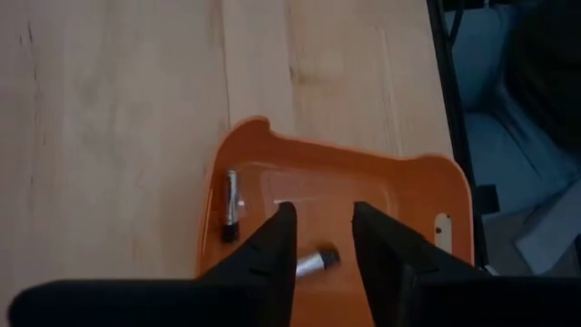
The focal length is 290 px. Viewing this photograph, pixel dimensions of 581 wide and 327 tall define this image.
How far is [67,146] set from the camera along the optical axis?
0.16m

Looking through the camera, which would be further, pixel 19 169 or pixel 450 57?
pixel 450 57

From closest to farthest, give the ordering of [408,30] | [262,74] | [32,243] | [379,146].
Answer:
[32,243], [262,74], [379,146], [408,30]

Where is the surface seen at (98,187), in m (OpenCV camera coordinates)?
(-0.107, 0.012, 0.161)

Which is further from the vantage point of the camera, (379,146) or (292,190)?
(379,146)

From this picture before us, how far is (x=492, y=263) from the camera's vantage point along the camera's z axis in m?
0.26

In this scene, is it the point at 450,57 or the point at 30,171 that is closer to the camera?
the point at 30,171

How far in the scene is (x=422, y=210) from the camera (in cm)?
20.2

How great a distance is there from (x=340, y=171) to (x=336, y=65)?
0.09 m

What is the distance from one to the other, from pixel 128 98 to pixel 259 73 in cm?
8.5

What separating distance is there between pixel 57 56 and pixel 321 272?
0.20 meters

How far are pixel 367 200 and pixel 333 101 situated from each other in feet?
0.26

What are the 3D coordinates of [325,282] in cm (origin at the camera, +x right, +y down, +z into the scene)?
(2.2, 7.5, 19.1)

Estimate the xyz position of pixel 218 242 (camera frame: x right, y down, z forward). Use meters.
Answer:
(-0.044, 0.045, 0.175)

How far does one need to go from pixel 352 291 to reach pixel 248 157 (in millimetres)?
112

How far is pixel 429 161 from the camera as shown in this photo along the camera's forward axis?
185 millimetres

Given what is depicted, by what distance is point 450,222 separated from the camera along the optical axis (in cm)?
18.8

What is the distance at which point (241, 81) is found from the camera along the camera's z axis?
0.20 metres

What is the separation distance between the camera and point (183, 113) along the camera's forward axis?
183mm

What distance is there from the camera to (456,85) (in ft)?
0.90

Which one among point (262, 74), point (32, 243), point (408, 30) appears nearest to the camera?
point (32, 243)

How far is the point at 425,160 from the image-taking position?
185 millimetres

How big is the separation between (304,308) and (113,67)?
18.7 cm
